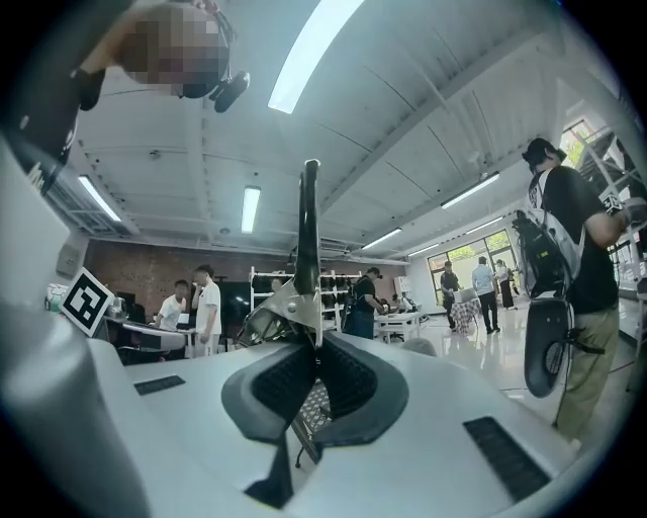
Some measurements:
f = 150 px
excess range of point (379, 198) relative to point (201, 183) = 0.93 m.
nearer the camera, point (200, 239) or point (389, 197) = Point (389, 197).
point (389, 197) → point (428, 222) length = 1.84 m.
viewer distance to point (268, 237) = 3.77 m.
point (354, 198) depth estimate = 2.63 m.
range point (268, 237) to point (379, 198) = 2.75 m.
